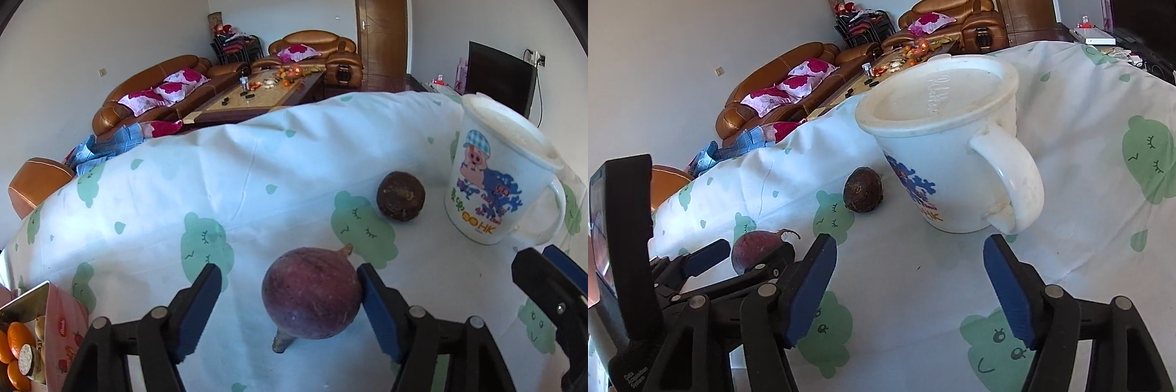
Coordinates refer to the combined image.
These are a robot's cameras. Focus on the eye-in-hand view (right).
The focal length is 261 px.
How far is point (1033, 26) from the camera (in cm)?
322.6
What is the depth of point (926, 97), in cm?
15.2
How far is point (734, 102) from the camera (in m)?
2.15
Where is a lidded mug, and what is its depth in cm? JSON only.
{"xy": [948, 148], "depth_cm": 12.5}
